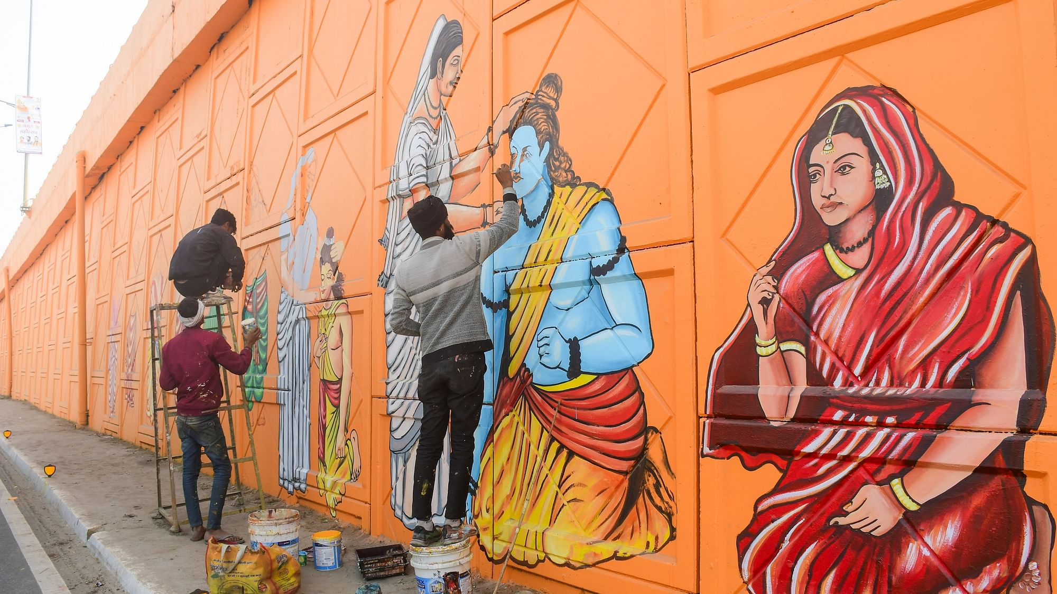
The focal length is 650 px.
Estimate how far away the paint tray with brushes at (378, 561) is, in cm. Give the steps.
Opposite edges: (358, 565), (407, 558)
Real size ≈ 34.1 cm
Apparent size = √((407 − 358)² + (565 − 558)²) = 49 px
Distance = focal length × real size ÷ apparent size = 650 × 34.1 ÷ 49 = 452.3 cm
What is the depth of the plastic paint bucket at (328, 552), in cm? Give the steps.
Opposite edges: (327, 530), (327, 570)
Real size ≈ 29.6 cm
Apparent size = 570 − 530 = 40 px
Distance = focal length × real size ÷ apparent size = 650 × 29.6 ÷ 40 = 481.0 cm
